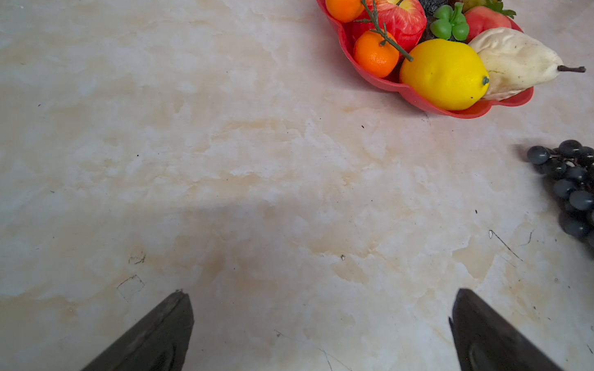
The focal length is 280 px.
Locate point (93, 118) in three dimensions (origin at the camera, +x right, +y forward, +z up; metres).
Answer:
(-0.160, 0.227, 0.051)

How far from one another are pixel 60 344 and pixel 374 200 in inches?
8.69

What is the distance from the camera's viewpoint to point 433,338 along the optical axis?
0.205 meters

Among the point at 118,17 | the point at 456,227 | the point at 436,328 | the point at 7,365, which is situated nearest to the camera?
the point at 7,365

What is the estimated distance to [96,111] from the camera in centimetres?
23.0

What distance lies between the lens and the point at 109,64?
0.813ft

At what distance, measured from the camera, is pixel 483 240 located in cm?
24.0

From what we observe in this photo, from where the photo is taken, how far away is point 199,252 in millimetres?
203

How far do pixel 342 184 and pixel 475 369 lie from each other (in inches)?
6.42

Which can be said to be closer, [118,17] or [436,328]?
[436,328]

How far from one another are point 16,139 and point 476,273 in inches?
14.42

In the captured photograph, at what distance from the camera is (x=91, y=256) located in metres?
0.194

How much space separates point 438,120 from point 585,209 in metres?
0.150

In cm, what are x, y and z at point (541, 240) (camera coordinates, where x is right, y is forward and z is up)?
(23.1, 24.9, -4.8)

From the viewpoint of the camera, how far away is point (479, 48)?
9.45 inches

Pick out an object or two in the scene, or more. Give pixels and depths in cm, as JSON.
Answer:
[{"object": "yellow lemon", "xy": [443, 74], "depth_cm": 21.9}]

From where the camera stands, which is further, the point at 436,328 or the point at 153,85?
the point at 153,85

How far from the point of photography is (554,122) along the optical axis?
1.038ft
